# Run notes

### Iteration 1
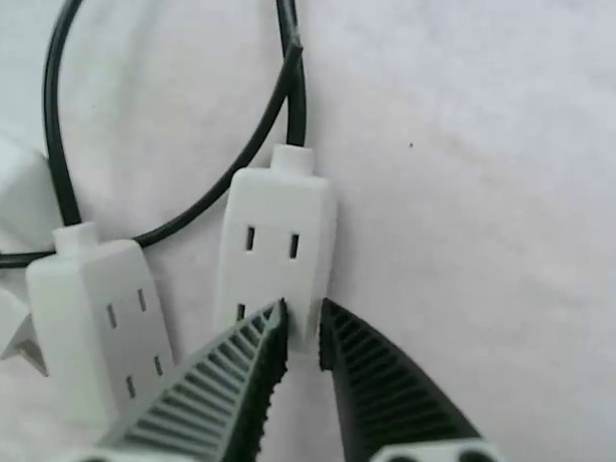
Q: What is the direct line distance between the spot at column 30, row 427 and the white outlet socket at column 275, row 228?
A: about 12.3 cm

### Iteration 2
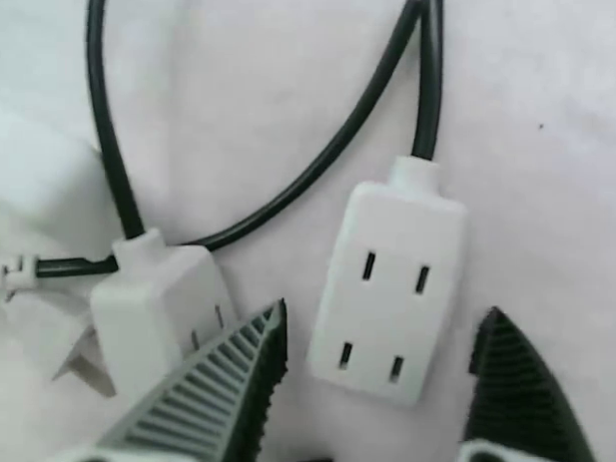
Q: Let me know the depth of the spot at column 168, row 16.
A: about 11.4 cm
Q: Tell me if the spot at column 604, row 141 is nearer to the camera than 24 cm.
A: yes
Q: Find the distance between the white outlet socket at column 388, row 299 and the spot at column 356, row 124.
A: about 4.2 cm
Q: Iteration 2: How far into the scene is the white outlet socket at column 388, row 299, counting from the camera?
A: about 9.8 cm
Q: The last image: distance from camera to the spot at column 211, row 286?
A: about 11.9 cm
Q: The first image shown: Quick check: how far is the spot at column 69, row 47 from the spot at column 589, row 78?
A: about 15.4 cm
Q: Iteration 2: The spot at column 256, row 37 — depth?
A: about 11.2 cm
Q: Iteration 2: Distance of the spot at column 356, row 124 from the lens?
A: about 10.9 cm
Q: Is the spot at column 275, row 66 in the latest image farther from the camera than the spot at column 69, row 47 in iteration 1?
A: no
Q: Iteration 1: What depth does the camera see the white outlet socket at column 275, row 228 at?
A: about 11.9 cm
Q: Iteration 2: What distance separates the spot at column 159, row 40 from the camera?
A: about 11.5 cm
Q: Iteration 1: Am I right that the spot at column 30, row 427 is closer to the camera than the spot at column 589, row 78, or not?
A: no
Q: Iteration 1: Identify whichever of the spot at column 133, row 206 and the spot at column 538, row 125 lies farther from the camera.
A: the spot at column 133, row 206
